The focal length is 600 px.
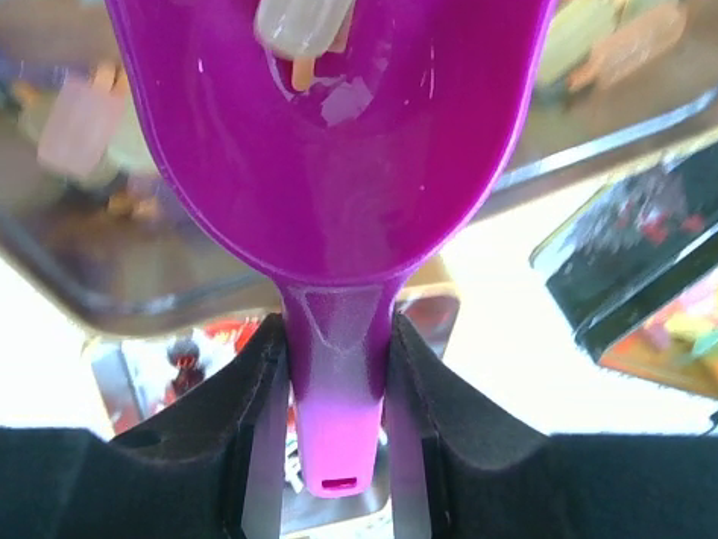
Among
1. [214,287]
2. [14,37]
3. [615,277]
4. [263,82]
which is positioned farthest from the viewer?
[615,277]

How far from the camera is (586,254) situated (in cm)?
24.4

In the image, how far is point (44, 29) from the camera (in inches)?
5.06

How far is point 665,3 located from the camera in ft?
0.53

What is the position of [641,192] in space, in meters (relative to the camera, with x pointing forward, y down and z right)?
(0.232, -0.030, 0.110)

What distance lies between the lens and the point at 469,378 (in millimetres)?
340

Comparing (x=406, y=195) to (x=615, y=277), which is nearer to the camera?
(x=406, y=195)

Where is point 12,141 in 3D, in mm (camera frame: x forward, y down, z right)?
(143, -31, -85)

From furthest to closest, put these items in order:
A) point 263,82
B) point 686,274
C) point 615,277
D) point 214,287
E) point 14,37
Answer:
point 615,277 > point 686,274 > point 214,287 > point 14,37 > point 263,82

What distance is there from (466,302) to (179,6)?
0.22 metres

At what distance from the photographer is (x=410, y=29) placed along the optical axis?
97 millimetres

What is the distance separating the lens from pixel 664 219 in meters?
0.22

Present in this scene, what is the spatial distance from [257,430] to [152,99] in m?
0.05

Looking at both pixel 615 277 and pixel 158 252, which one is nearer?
pixel 158 252

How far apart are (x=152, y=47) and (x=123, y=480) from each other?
0.07 metres

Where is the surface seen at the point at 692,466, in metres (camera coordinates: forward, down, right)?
(0.033, 0.011, 0.018)

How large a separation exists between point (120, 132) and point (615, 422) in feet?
1.41

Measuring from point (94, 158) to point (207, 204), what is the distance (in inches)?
2.96

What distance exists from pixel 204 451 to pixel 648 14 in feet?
0.53

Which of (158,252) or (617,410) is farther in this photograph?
(617,410)

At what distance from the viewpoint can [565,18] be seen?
15.9 cm

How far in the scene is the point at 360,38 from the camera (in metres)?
0.10

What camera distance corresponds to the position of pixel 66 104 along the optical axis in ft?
0.47
